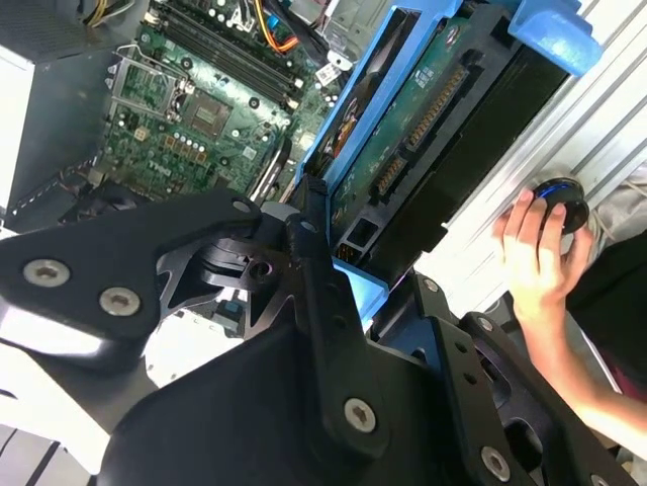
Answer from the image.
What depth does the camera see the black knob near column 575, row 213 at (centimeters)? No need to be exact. The depth is 43 centimeters.
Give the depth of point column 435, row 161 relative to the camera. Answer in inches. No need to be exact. It's roughly 5 inches from the lens.
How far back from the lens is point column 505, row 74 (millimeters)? Close to 103 millimeters.
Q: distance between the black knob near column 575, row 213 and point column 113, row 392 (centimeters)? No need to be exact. ~48 centimeters
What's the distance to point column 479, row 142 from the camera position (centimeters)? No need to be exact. Depth: 11 centimeters.
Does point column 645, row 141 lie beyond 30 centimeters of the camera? yep
